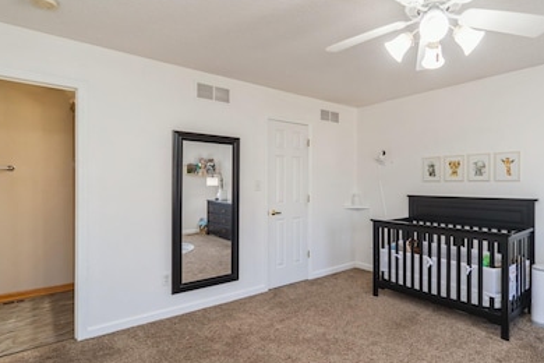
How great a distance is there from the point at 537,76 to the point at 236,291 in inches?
146

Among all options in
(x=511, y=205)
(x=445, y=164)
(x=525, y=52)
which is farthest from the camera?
(x=445, y=164)

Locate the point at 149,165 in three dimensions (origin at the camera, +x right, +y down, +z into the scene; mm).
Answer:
(-1043, -148, 3332)

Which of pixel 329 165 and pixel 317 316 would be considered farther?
pixel 329 165

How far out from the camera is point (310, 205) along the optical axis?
4418 mm

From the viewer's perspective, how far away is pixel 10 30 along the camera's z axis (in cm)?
280

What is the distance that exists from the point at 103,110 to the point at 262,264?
217 centimetres

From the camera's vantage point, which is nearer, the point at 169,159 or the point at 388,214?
the point at 169,159

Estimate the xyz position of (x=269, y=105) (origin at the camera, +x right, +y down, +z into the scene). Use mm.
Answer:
(21, -881, 4025)

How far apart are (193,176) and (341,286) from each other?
210 centimetres

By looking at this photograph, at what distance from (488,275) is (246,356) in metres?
2.04

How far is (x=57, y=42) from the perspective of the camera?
9.66ft

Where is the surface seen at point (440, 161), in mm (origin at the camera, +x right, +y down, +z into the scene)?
(1977, -237, 3727)

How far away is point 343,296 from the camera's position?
3685mm

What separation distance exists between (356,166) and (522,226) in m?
2.34

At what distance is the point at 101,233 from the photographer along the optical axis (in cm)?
312

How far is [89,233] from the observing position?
10.1ft

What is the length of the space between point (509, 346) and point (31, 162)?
503 cm

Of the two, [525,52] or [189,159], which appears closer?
[525,52]

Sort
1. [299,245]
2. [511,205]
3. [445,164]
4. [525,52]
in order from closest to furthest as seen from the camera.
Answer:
[525,52] < [511,205] < [445,164] < [299,245]

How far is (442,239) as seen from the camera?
3118 mm

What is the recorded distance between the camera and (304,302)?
358 centimetres

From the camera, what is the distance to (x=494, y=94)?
10.5 feet
